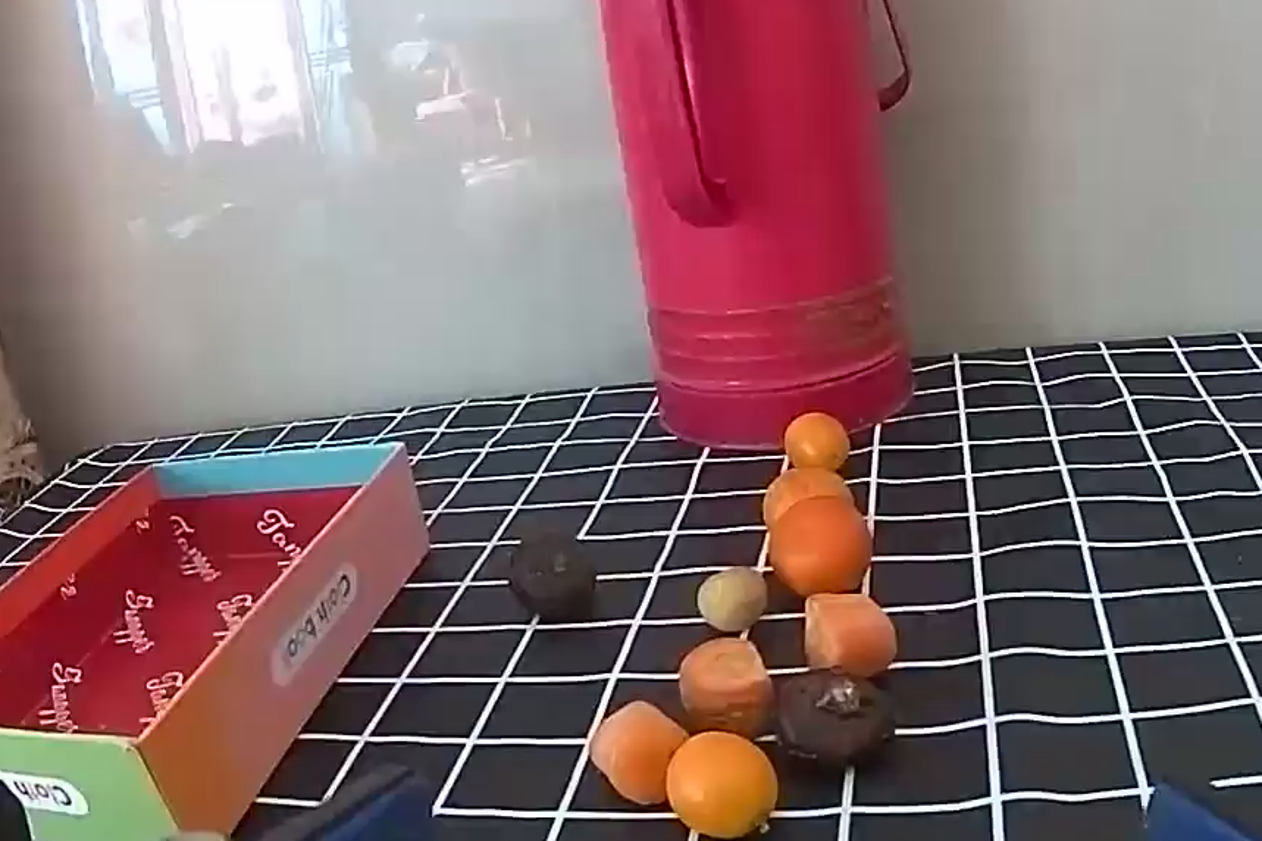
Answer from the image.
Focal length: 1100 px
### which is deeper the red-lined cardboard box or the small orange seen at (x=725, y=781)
red-lined cardboard box

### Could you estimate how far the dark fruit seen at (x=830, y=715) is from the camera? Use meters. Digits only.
0.336

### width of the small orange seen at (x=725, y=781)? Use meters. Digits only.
0.033

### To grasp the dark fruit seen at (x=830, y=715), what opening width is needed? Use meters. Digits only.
0.037

